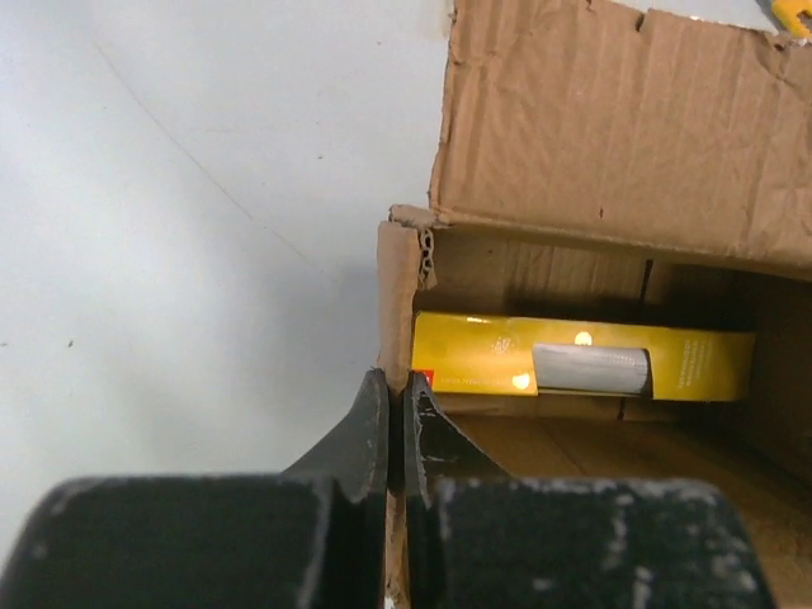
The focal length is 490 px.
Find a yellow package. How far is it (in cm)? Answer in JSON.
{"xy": [497, 355], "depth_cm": 23.5}
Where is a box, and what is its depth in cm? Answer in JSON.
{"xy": [622, 178], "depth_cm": 11.9}
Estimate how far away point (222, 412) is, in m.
0.31
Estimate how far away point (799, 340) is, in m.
0.23
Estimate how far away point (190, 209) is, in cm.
32.6
